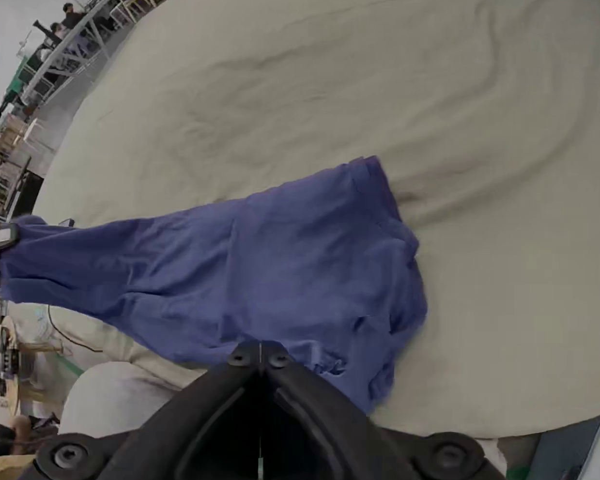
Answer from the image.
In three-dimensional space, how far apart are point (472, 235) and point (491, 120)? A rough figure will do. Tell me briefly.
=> 5 in
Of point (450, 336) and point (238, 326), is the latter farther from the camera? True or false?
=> true
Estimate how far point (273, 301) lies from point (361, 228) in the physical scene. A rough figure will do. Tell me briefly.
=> Straight line: 4 in.
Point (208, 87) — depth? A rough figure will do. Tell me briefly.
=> About 16 in.
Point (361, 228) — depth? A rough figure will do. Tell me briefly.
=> Estimated at 9 in.
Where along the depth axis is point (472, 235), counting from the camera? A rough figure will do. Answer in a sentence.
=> I'd estimate 8 in.
